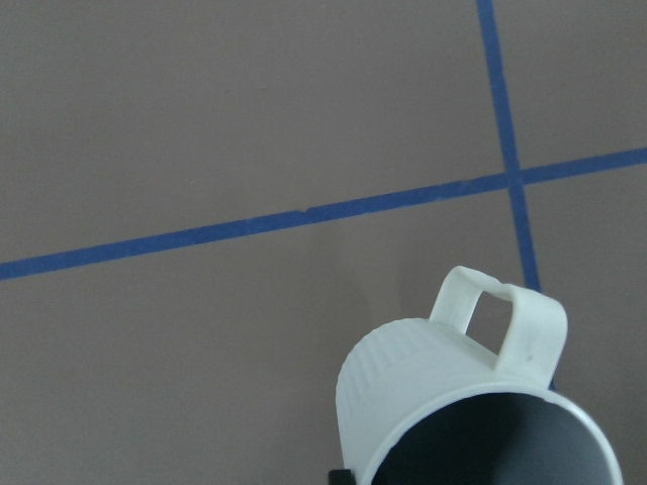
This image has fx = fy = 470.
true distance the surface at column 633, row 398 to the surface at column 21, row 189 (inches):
15.8
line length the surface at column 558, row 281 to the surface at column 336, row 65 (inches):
7.6
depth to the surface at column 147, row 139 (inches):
10.9
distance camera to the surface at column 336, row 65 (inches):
11.1
